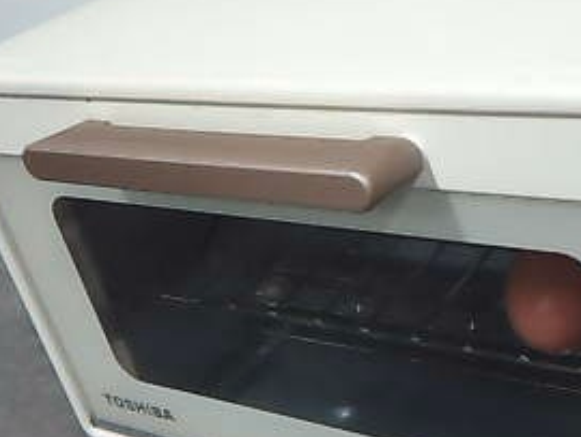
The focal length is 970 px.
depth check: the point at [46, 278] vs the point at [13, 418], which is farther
the point at [13, 418]
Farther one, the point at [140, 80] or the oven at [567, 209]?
the point at [140, 80]
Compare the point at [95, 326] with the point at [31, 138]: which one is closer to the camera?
the point at [31, 138]
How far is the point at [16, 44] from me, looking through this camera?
39.6 cm
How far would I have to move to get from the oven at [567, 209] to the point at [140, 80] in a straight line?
14.4 cm
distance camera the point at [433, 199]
27.0 cm
